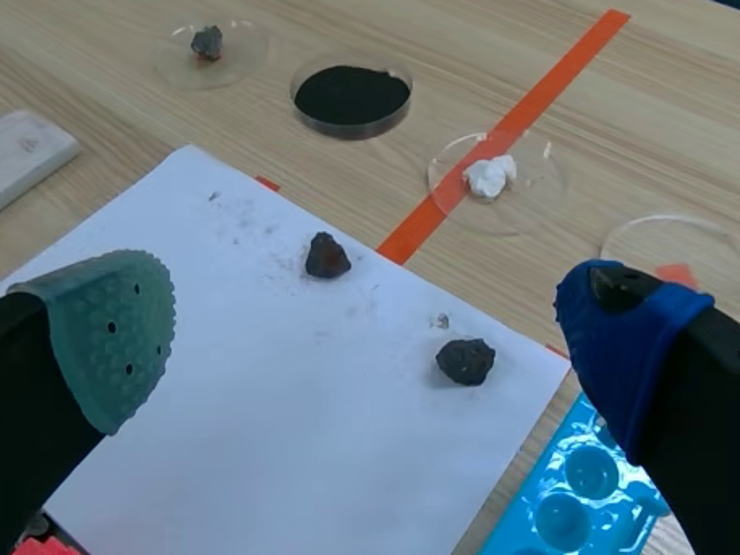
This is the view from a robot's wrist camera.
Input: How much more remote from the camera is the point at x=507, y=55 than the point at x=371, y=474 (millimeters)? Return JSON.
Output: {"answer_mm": 182}
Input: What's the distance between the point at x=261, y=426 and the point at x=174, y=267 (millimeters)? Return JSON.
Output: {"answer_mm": 121}
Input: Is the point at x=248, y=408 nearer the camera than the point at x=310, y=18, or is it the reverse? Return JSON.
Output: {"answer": "point at x=248, y=408"}
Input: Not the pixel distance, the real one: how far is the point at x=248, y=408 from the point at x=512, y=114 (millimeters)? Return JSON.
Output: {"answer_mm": 276}
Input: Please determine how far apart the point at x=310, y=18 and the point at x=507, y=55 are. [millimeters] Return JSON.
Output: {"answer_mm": 171}
